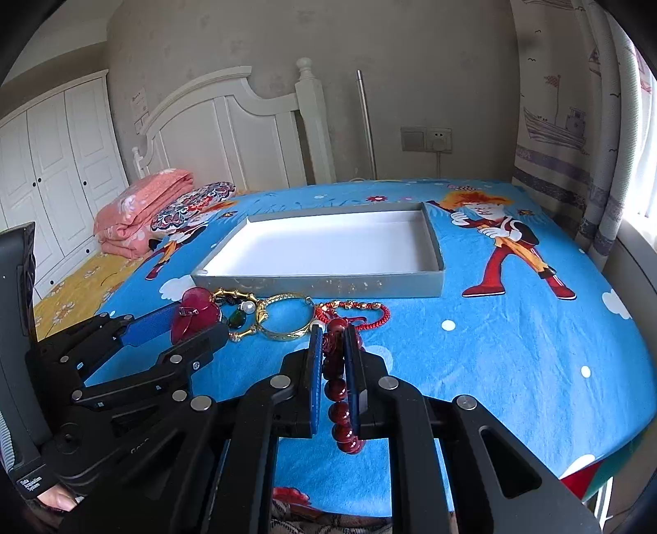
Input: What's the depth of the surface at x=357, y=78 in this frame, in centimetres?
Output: 61.3
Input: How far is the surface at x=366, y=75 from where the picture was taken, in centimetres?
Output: 65.9
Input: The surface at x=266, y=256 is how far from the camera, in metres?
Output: 0.343
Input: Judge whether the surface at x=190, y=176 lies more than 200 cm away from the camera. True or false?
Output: False.
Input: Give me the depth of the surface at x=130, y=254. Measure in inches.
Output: 36.6
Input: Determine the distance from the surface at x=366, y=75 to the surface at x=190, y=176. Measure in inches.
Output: 40.1
